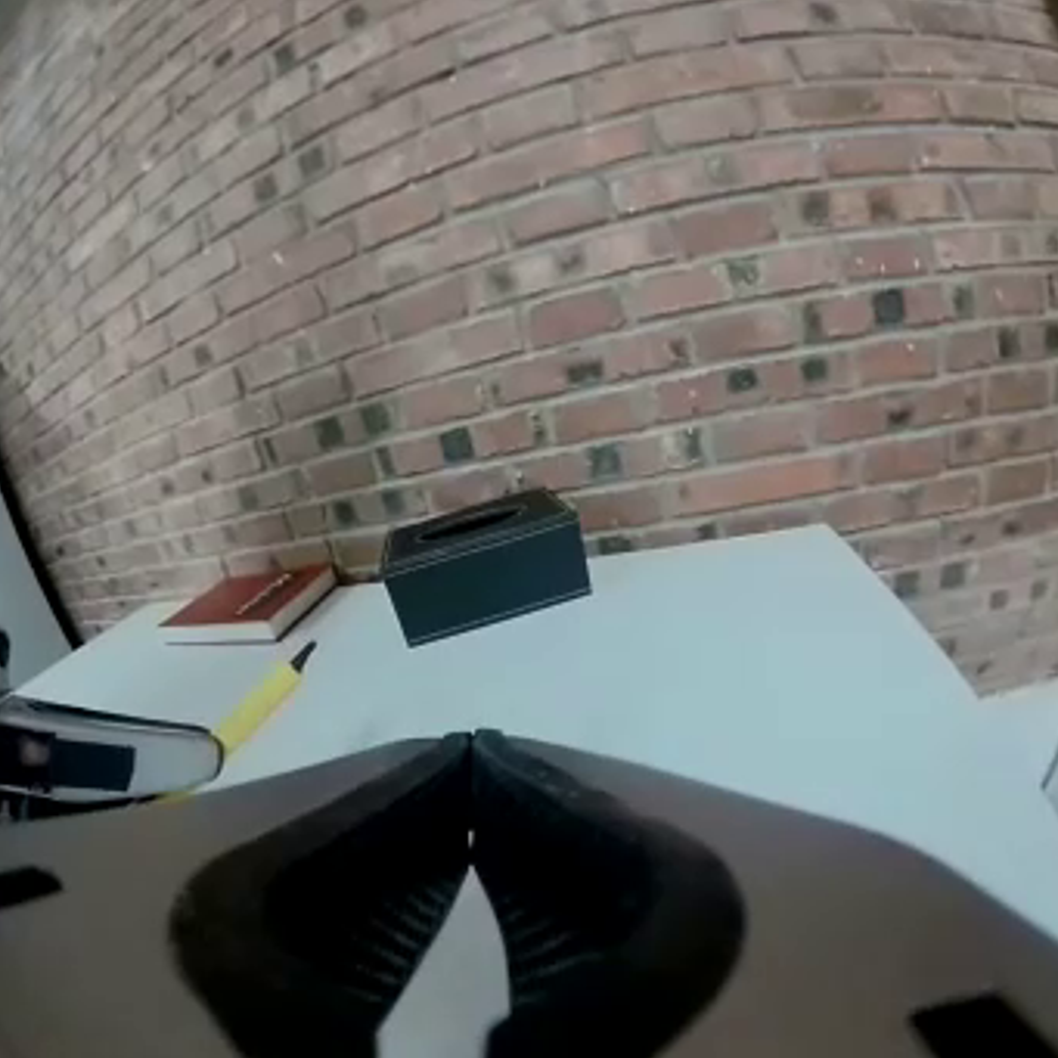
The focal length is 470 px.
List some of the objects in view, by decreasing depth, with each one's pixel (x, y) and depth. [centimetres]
1. red book: [255, 606]; 59.5 cm
2. black tissue box: [473, 566]; 44.9 cm

